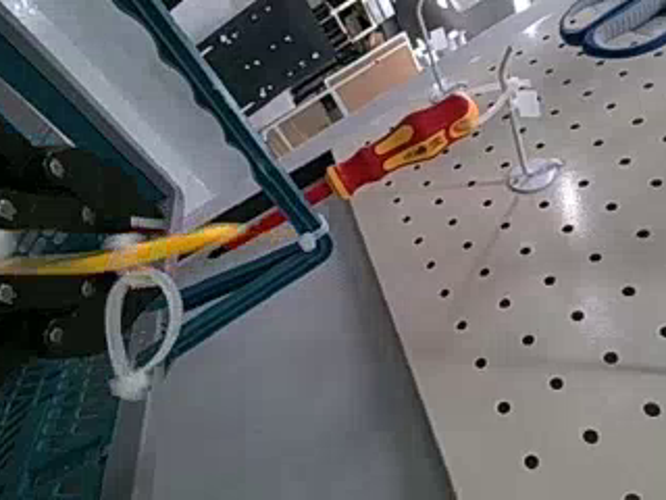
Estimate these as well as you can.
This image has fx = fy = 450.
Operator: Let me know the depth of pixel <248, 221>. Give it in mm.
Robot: 545 mm
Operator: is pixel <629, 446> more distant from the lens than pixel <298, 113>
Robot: no
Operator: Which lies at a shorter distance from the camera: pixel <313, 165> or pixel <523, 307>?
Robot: pixel <523, 307>
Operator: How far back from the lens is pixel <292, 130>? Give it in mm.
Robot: 4792 mm
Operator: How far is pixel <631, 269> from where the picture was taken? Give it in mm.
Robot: 240 mm
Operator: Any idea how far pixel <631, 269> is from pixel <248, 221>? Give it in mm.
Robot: 406 mm
